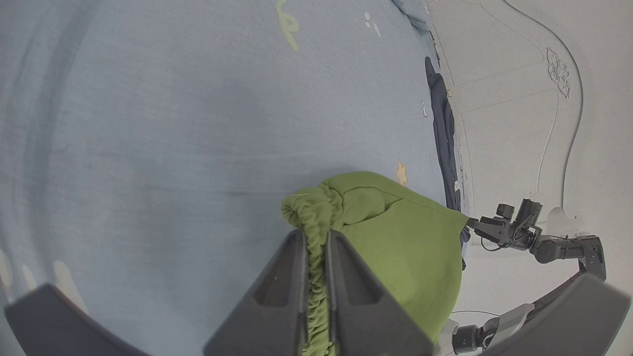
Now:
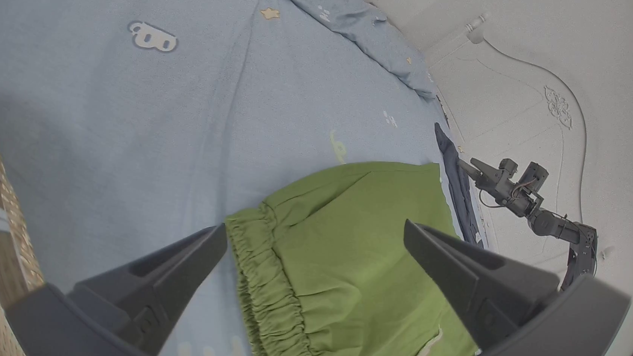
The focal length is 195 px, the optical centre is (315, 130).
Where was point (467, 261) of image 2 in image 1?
on the gripper
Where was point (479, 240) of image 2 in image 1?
[457, 189]
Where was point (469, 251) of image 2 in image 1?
on the gripper
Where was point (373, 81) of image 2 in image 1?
out of view
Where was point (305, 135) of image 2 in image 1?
out of view
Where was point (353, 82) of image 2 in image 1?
out of view
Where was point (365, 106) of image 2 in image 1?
out of view
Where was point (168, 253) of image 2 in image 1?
on the gripper
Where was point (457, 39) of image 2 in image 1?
out of view
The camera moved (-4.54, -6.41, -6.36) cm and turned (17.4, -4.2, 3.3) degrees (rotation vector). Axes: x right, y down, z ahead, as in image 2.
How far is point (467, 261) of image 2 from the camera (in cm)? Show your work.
Match in image 1: it moves with the camera, so can't triangulate
Depth ≈ 5.1 cm
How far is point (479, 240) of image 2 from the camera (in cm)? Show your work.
Match in image 1: (457, 189)
Lens distortion: too large to triangulate
Depth ≈ 49.9 cm
